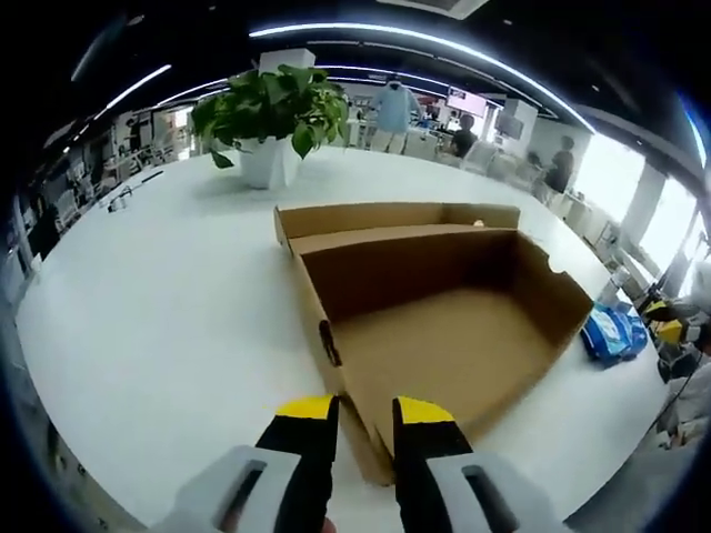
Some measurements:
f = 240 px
[request] Length of the straight line joining pixel (548, 282) and pixel (316, 356) (mm)?
[reply] 292
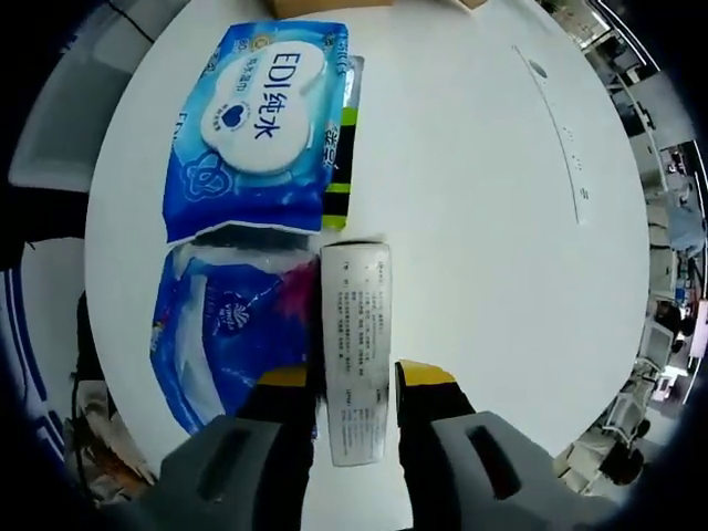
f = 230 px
[request] Length of the straight line joining pixel (519, 368) and pixel (301, 178) (mm)?
[reply] 244
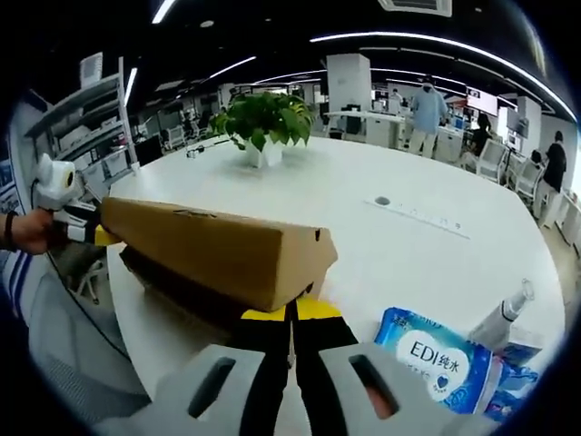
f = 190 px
[request] Length of the straight line joining pixel (156, 157) and pixel (307, 85) (mm)?
[reply] 5082
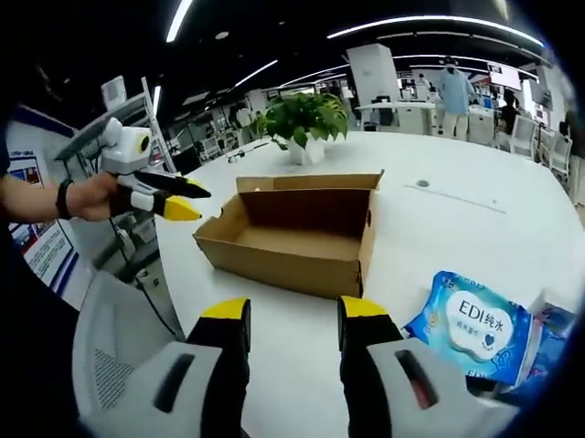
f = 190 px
[request] Length of the straight line joining pixel (307, 84) and pixel (424, 210) (mm)?
[reply] 5894
